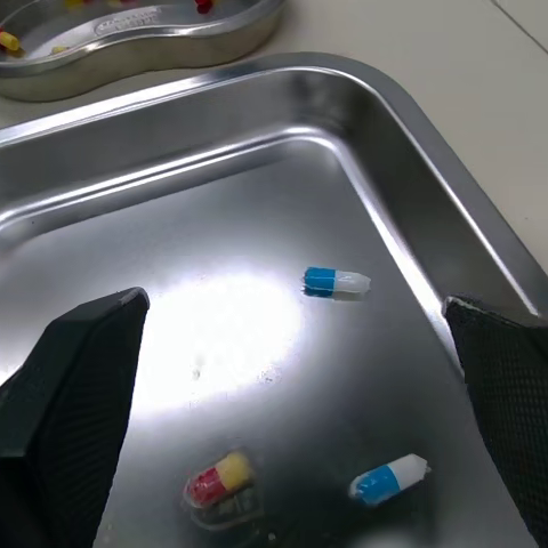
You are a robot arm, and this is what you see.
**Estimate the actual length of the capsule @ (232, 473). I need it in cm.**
2

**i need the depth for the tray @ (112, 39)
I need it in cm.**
21

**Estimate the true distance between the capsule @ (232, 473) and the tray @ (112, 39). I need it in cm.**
20

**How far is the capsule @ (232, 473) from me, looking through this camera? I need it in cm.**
14

